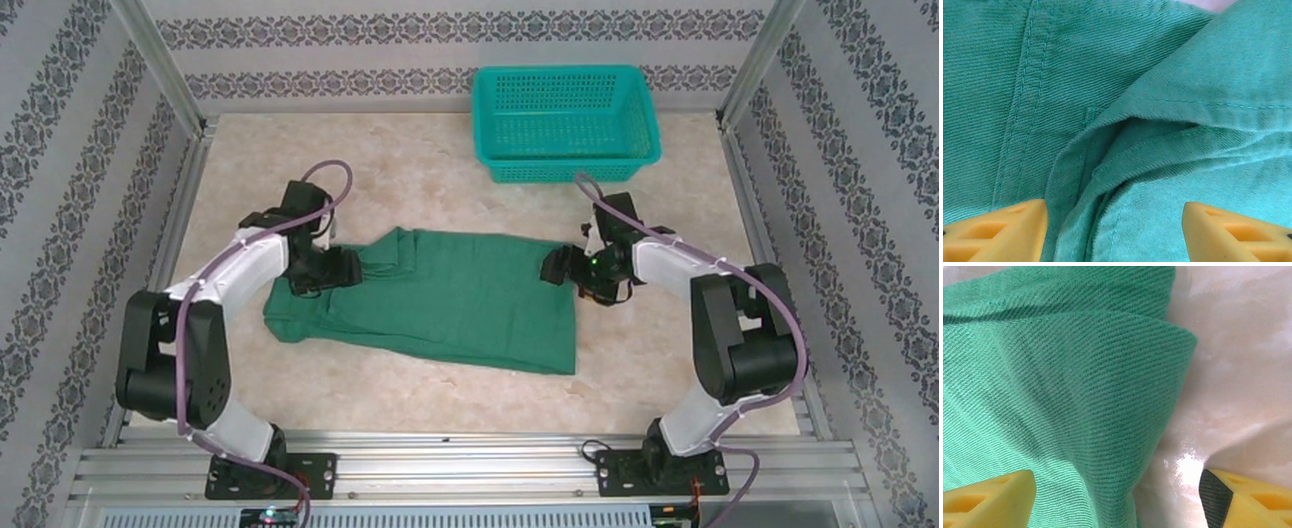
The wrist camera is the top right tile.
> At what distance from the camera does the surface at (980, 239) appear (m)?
0.060 m
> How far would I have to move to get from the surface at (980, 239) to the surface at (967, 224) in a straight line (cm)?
1.3 cm
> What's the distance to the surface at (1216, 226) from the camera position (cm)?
6.8 cm
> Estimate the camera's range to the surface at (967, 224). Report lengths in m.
0.069 m
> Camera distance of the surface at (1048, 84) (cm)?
10.3 cm
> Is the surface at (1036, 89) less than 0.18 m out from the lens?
yep
